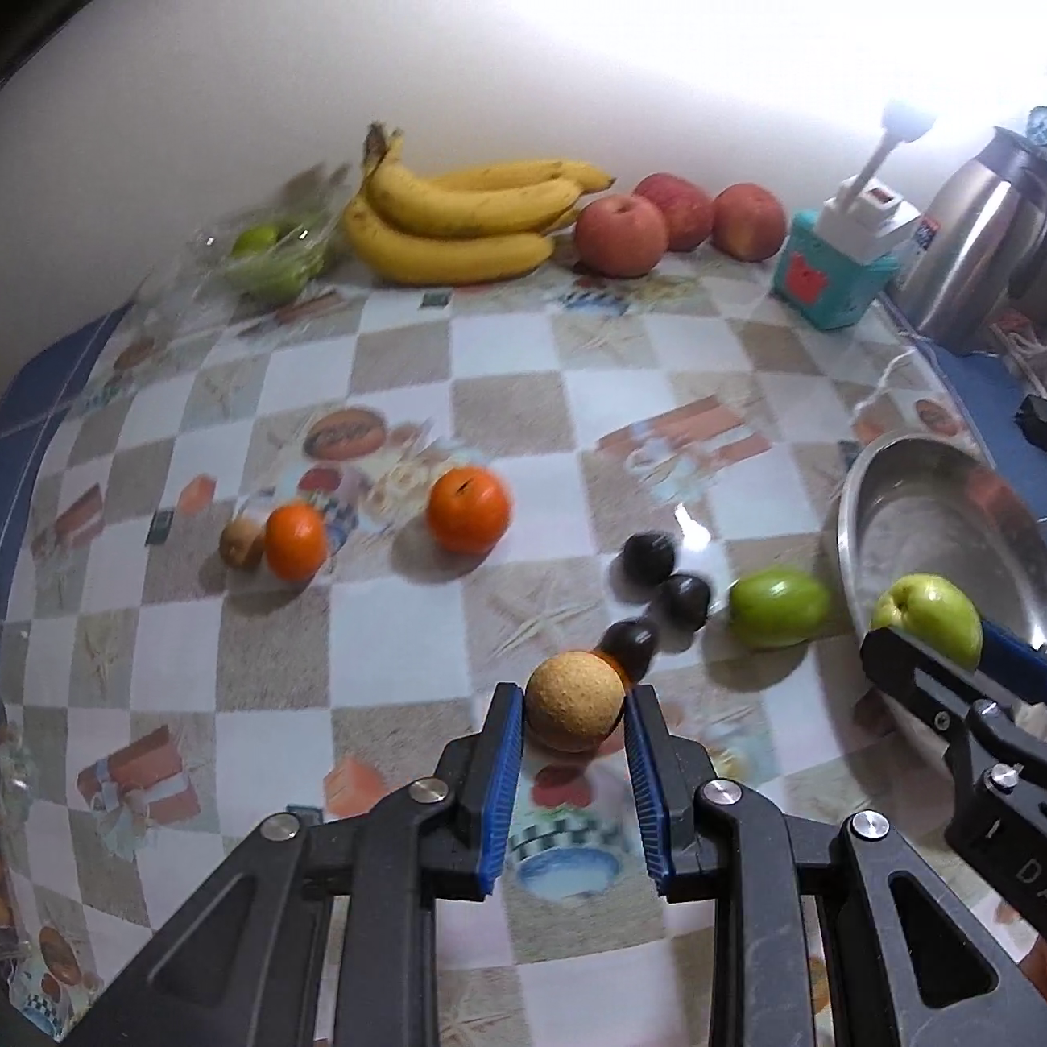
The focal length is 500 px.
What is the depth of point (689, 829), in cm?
7.0
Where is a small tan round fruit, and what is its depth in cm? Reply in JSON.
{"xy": [575, 692], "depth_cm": 11.5}
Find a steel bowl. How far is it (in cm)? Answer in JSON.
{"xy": [924, 506], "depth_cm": 27.4}
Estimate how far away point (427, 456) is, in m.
0.257
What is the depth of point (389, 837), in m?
0.063
